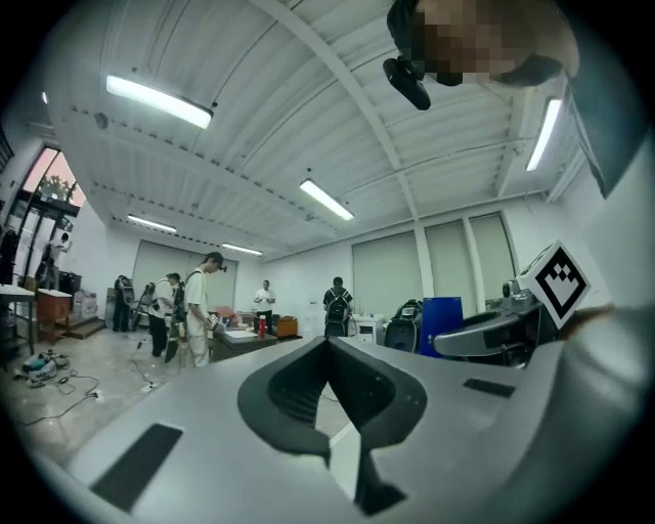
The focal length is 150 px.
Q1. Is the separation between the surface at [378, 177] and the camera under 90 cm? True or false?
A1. false

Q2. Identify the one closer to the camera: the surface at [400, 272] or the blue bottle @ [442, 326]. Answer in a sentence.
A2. Comparing how far the surface at [400, 272] and the blue bottle @ [442, 326] are from the camera, the nearer is the blue bottle @ [442, 326].

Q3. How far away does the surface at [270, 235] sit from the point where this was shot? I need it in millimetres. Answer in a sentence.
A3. From the viewpoint of this photo, the surface at [270, 235] is 4400 mm away.

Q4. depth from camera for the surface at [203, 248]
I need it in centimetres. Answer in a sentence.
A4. The depth of the surface at [203, 248] is 414.7 cm.

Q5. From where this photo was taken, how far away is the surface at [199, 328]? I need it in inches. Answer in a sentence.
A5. The surface at [199, 328] lies at roughly 48.0 in from the camera.

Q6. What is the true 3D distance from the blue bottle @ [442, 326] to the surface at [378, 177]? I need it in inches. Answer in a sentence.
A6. A straight line from the blue bottle @ [442, 326] to the surface at [378, 177] would be 102.5 in long.

